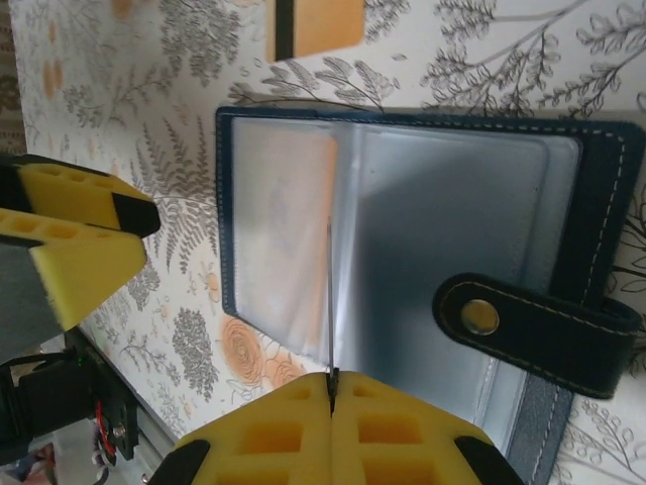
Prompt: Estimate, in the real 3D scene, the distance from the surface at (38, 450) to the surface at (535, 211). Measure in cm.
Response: The estimated distance from the surface at (535, 211) to the surface at (38, 450) is 93 centimetres.

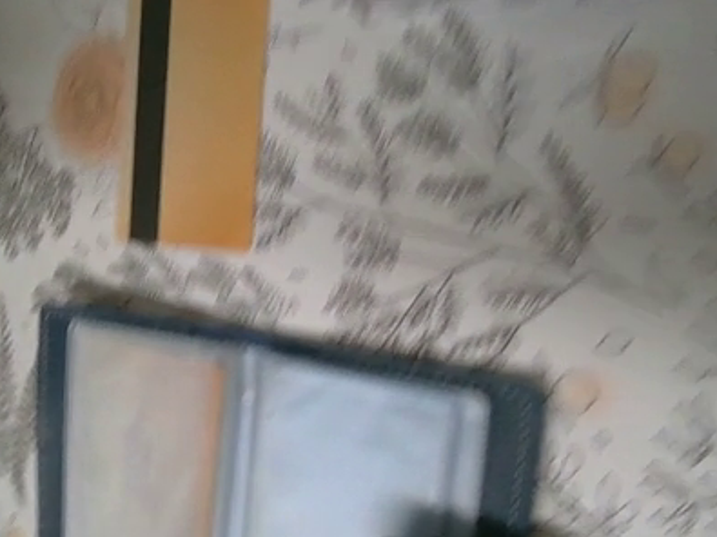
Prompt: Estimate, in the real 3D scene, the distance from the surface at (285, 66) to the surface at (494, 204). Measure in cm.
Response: The estimated distance from the surface at (494, 204) to the surface at (285, 66) is 7 centimetres.

